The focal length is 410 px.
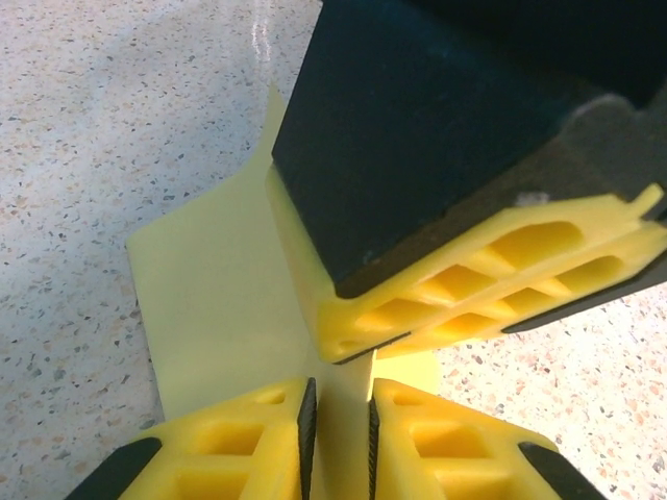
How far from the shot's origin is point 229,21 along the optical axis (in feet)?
0.952

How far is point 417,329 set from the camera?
0.239 ft

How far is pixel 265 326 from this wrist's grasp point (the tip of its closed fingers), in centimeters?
6.3

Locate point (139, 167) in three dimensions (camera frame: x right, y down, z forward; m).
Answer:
(-0.093, -0.039, 0.192)

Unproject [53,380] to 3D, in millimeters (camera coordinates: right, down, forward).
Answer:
(-91, 43, 131)

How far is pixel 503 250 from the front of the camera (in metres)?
0.054

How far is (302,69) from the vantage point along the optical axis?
7.4 centimetres

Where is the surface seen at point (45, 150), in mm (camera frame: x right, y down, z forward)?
(-137, -47, 191)

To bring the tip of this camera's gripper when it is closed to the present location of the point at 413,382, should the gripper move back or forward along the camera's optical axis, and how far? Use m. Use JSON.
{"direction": "forward", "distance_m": 0.053}

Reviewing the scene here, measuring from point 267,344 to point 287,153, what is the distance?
92mm

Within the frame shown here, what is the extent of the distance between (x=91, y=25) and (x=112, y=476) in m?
0.302

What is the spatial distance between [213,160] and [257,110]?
0.049 meters

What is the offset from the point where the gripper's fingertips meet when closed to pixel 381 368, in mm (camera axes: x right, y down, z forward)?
(16, 9, 55)

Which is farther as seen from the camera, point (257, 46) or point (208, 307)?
point (257, 46)

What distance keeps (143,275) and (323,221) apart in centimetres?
12.4

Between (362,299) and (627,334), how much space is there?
168 millimetres

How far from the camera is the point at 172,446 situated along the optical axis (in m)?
0.063

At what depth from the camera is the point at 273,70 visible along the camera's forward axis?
0.258m

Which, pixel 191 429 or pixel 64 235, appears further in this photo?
pixel 64 235

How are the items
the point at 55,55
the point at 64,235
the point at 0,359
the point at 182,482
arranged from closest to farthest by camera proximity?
the point at 182,482
the point at 0,359
the point at 64,235
the point at 55,55

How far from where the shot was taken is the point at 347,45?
6.3cm

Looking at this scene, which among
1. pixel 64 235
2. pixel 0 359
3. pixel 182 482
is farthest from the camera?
pixel 64 235

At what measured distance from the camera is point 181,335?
5.71 inches

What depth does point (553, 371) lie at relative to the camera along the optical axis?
156 millimetres

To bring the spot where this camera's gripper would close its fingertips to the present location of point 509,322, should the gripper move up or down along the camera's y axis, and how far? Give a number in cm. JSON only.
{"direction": "up", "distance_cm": 2.0}

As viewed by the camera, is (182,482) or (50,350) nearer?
(182,482)

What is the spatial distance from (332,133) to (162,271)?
123 mm
